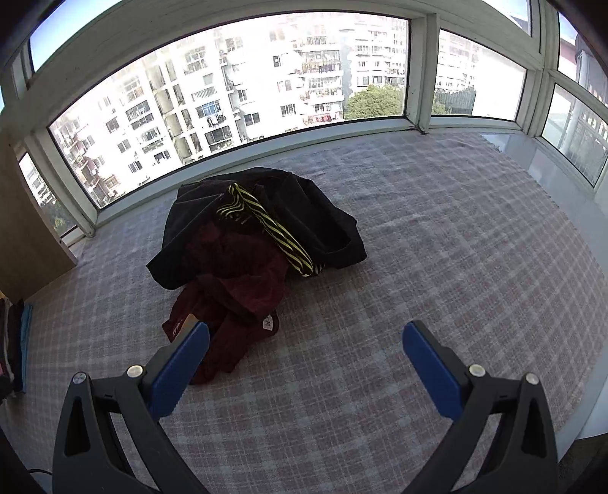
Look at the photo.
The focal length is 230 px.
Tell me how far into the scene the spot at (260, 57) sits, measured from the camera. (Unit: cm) 33
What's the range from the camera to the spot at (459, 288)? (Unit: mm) 240
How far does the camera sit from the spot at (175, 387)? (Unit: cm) 7
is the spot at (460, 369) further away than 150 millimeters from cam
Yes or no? No
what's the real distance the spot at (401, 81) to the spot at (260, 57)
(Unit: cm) 35
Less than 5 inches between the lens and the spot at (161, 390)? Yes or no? Yes
